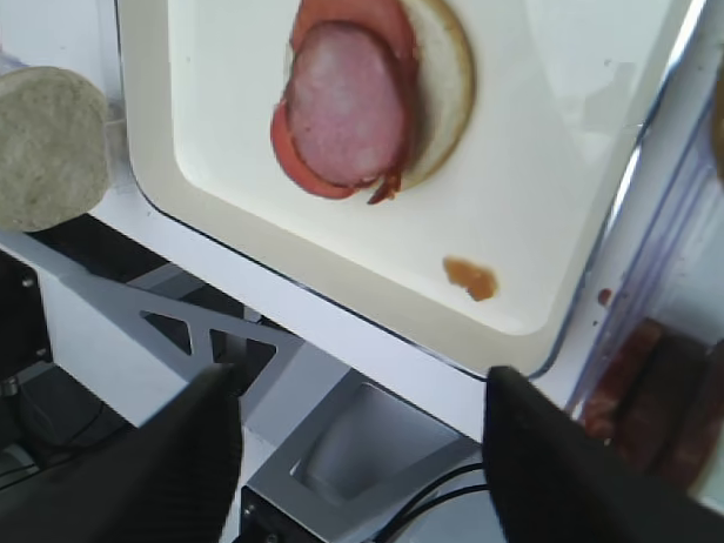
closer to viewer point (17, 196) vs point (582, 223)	point (582, 223)
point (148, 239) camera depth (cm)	39.5
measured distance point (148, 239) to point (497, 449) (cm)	33.7
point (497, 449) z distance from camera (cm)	11.1
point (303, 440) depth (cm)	45.9
